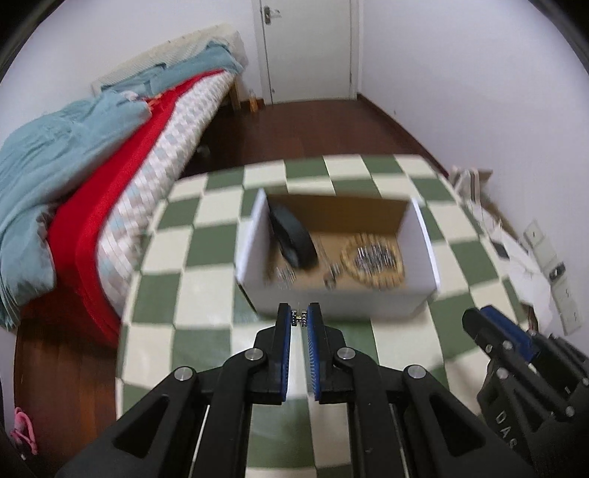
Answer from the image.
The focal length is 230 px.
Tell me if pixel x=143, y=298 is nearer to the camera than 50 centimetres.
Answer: Yes
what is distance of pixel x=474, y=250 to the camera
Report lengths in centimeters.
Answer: Approximately 26.3 centimetres
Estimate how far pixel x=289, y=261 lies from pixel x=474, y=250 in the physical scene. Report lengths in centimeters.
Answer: Approximately 27.5 centimetres
